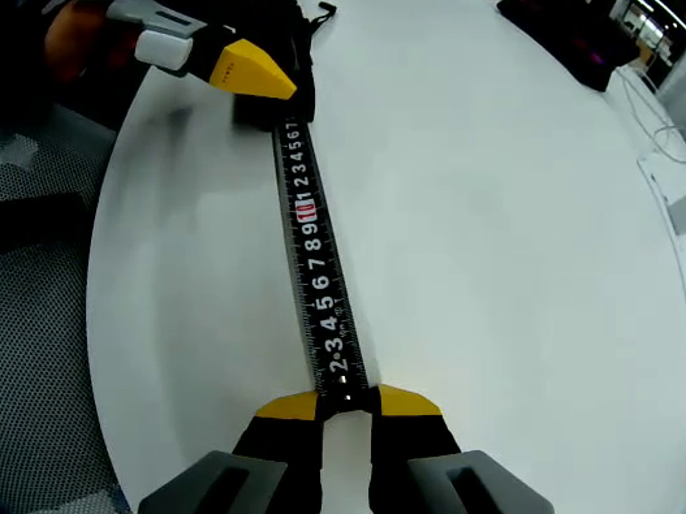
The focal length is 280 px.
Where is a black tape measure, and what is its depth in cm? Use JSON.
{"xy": [332, 344], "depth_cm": 11.4}
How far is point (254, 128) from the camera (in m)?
0.188
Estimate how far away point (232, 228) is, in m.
0.160
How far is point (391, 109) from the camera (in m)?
0.183
